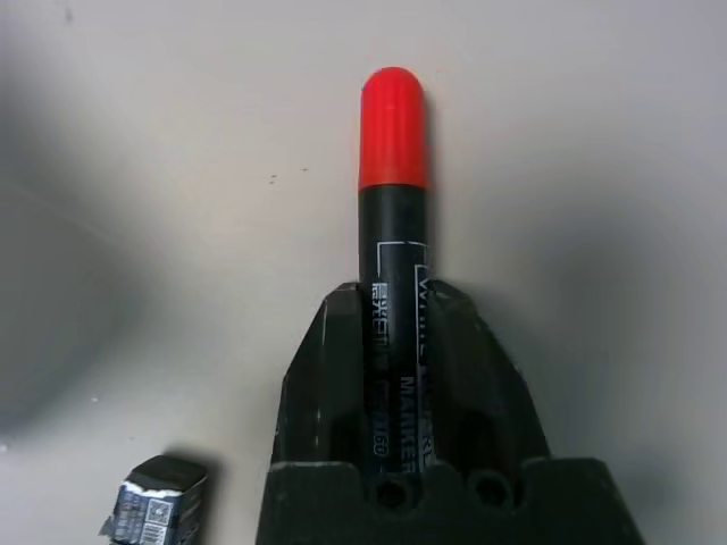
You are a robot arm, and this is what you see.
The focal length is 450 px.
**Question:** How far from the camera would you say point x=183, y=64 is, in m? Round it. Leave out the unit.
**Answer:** 0.13

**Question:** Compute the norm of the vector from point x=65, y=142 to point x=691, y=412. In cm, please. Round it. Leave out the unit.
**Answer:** 18

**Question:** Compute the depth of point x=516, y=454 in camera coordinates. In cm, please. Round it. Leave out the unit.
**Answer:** 7

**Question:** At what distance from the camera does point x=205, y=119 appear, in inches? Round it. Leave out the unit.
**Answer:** 5

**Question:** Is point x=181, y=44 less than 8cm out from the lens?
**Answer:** No.

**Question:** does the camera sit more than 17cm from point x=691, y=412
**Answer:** No.

